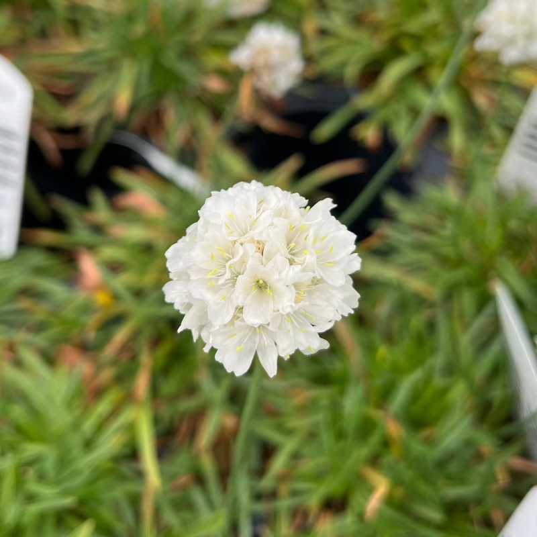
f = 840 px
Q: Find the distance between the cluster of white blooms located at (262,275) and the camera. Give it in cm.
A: 10.5 cm
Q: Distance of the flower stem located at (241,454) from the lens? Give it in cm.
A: 13.5 cm
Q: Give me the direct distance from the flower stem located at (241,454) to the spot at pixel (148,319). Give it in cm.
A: 4.8 cm
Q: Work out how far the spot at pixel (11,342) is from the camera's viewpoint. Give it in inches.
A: 6.8 in
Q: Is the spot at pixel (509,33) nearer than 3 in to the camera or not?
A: no
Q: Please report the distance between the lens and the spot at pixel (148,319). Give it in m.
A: 0.174 m
